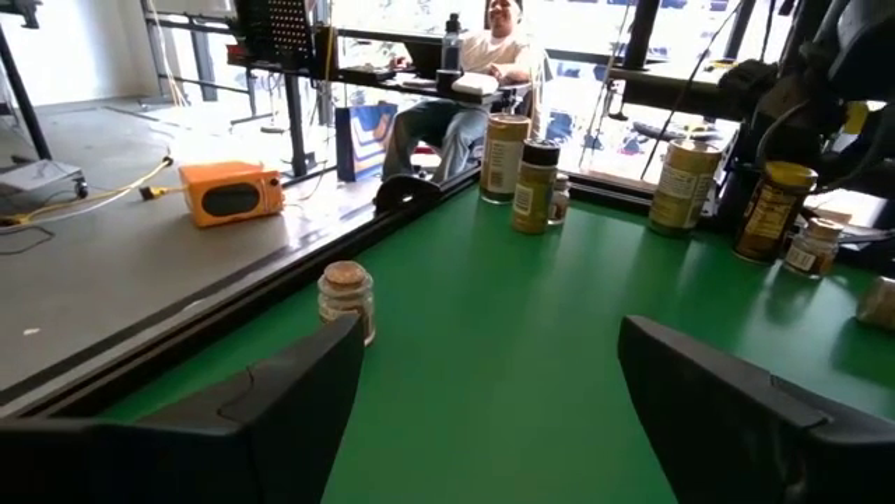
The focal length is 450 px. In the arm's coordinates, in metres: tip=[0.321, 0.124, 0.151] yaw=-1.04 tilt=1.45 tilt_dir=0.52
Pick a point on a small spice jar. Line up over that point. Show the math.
Small spice jar: at (346, 280)
Going straight down, the gripper lands: below the picture
Gap right in the picture ≈ -0.079 m
Gap up in the picture ≈ 0.190 m
Picture right, in the arm's axes = (cos(yaw), sin(yaw)) = (cos(-1.04), sin(-1.04)) = (0.506, -0.862)
Picture up, in the arm's axes = (-sin(yaw), cos(yaw)) = (0.862, 0.506)
Move = gap right × picture right + gap up × picture up = -0.079 × (0.506, -0.862) + 0.190 × (0.862, 0.506) = (0.124, 0.164) m
Goal = tip + move = (0.321, 0.124) + (0.124, 0.164) = (0.445, 0.288) m
Length of the move = √(0.124² + 0.164²) = 0.206 m
Lined up before the move (within 0.02 m)? 0.206 ≥ 0.02, so no
